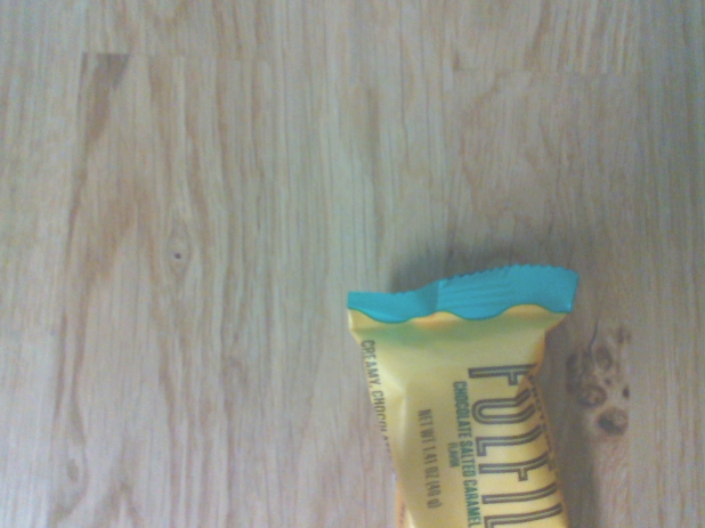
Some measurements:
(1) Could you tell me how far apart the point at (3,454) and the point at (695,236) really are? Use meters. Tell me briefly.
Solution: 0.192 m
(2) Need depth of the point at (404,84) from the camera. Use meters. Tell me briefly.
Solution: Estimated at 0.189 m.
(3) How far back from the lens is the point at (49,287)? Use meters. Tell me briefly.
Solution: 0.184 m.
